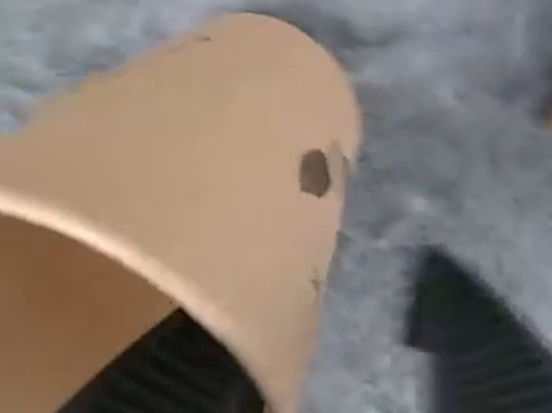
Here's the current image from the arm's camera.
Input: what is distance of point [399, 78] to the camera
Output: 18.6cm.
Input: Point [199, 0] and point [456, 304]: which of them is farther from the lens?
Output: Point [199, 0].
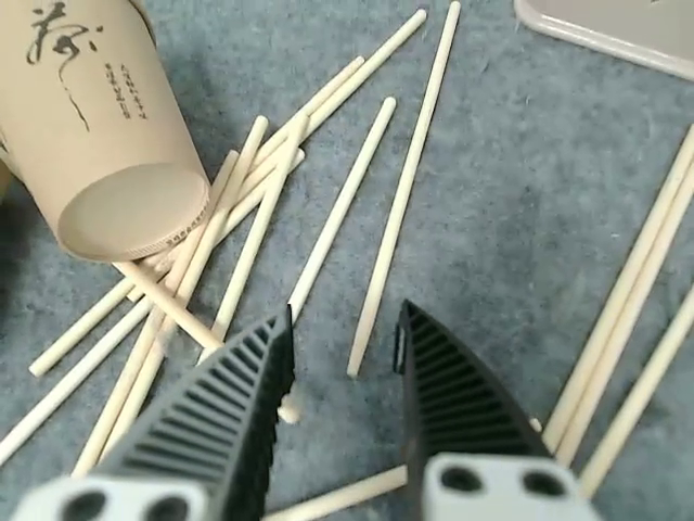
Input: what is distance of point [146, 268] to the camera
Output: 19.3cm.
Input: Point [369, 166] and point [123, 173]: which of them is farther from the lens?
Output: Point [369, 166].
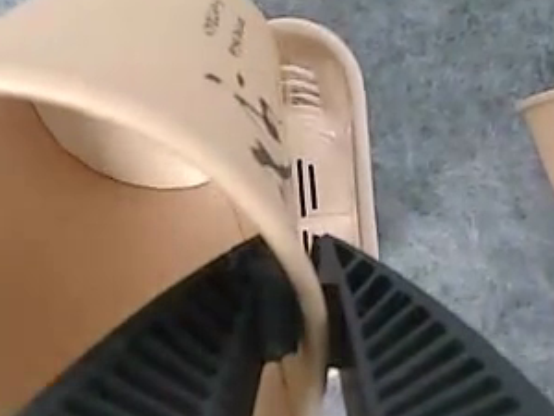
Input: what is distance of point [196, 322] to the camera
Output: 11.2cm.
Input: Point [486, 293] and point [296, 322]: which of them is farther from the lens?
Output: Point [486, 293].
